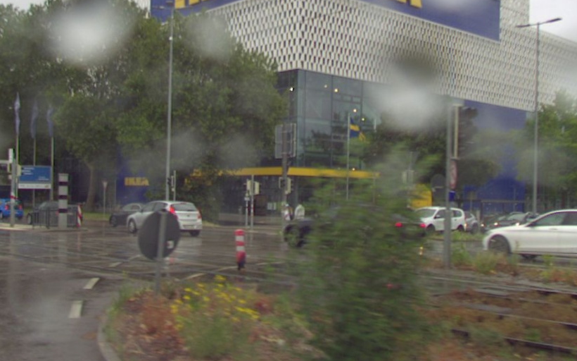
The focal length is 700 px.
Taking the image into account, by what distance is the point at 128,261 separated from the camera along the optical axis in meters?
16.7

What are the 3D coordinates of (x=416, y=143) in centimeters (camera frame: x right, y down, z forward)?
(1009, -290, 5805)

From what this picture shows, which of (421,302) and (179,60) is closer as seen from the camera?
(421,302)

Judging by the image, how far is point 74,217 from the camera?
32163 millimetres

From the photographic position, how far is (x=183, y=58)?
55139 millimetres

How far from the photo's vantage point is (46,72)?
62.7 metres

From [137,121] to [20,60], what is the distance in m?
15.0

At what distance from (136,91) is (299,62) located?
880 inches

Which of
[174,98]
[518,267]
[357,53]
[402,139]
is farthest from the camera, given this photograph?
[357,53]

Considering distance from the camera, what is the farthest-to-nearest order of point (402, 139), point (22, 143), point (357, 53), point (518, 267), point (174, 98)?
point (357, 53) > point (22, 143) > point (402, 139) > point (174, 98) > point (518, 267)

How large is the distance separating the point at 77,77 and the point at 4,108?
59.2 feet

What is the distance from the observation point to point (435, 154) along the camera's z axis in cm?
5829

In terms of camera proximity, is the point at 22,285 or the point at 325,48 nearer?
the point at 22,285

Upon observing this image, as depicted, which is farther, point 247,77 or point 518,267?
point 247,77

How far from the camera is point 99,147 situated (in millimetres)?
59586

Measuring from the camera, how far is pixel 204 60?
53668 mm

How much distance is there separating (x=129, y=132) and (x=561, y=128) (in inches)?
1908

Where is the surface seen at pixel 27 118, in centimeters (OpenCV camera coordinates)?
(-2866, -663, 7440)

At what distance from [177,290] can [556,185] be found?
237 ft

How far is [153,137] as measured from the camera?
5244cm

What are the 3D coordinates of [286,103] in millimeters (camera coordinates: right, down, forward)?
(-290, -6054, 57325)

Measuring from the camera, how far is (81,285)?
1175 cm

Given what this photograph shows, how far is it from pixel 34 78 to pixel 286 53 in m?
26.0
